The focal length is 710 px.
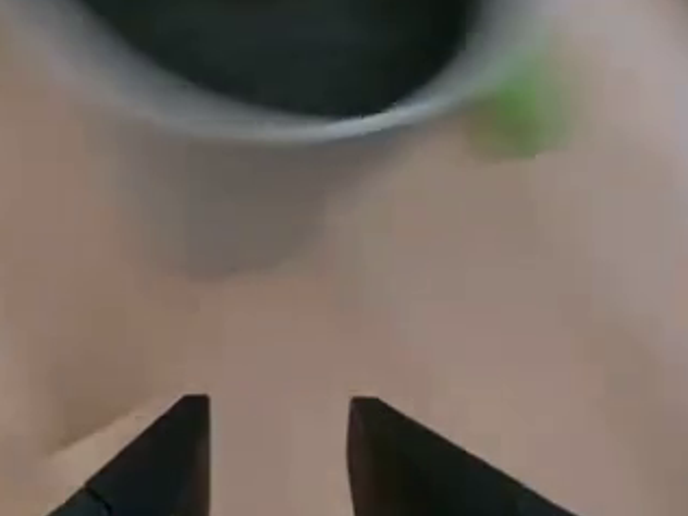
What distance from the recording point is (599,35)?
347 millimetres

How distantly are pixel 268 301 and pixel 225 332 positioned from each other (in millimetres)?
23

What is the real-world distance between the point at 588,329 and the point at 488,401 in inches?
2.06

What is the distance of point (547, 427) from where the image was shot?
28.4 centimetres

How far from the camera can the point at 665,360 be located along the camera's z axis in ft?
0.99

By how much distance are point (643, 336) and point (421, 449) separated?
0.811 ft

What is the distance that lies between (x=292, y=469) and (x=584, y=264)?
15.1cm

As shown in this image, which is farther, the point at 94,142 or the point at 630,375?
the point at 630,375

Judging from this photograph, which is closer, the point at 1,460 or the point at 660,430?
the point at 1,460

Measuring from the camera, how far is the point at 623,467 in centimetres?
28.7

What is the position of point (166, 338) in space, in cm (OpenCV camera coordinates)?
(-6.3, 2.8, 24.0)

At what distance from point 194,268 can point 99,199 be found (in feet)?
0.15

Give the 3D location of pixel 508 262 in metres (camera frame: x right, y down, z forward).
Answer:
(0.064, 0.002, 0.298)

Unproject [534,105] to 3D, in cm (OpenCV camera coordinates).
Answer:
(8.0, -6.6, 32.8)

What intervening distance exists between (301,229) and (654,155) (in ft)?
0.54

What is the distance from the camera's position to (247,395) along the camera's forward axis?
24.0cm

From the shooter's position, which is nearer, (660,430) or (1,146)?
(1,146)

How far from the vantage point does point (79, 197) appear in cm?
25.0

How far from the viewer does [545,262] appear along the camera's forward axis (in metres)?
0.30

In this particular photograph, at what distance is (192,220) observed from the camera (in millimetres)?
263

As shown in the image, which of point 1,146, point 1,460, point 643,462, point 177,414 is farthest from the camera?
point 643,462

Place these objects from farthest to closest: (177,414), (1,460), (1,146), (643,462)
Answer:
(643,462), (1,146), (1,460), (177,414)

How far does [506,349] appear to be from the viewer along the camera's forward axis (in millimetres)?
290
